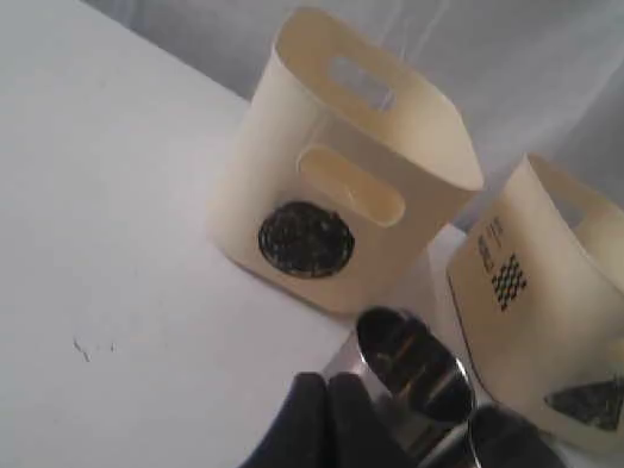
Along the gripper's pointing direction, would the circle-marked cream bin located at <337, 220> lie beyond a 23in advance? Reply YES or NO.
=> NO
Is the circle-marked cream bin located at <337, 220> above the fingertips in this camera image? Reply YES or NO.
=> YES
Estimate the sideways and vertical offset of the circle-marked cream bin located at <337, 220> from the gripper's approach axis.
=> right 0.5in, down 1.9in
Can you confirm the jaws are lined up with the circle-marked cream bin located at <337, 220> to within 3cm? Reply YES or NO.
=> NO
